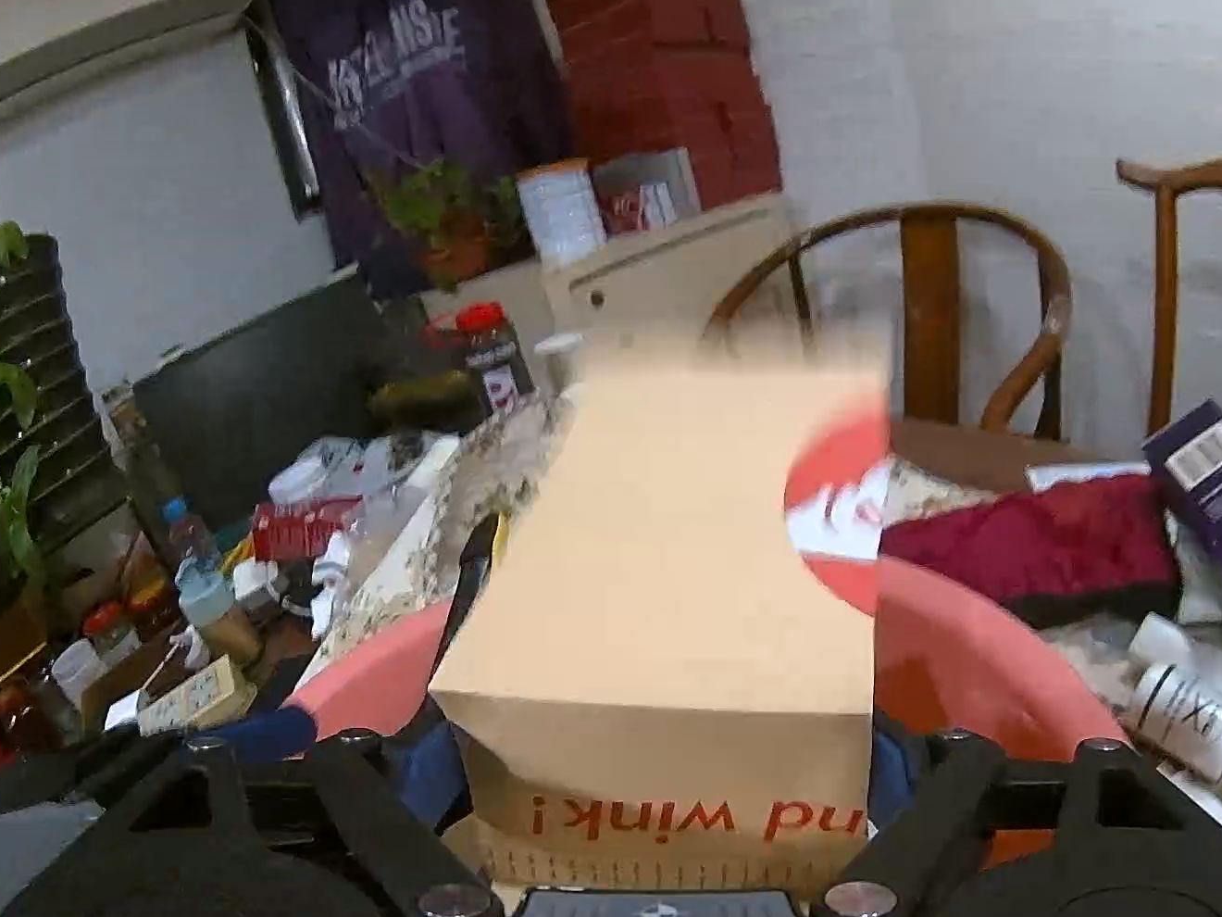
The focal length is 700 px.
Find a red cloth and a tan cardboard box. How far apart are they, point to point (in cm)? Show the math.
Red cloth: at (1062, 554), depth ~ 33.9 cm
Tan cardboard box: at (593, 729), depth ~ 10.1 cm
Offset across the image ~ 23.3 cm
Depth offset = 33.9 - 10.1 = 23.8 cm
Total distance = sqrt(offset across the image**2 + depth offset**2) = sqrt(23.3**2 + 23.8**2) = 33.3 cm
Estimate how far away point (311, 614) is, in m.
0.554
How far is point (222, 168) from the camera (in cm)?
114.8
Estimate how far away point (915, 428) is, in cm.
61.3
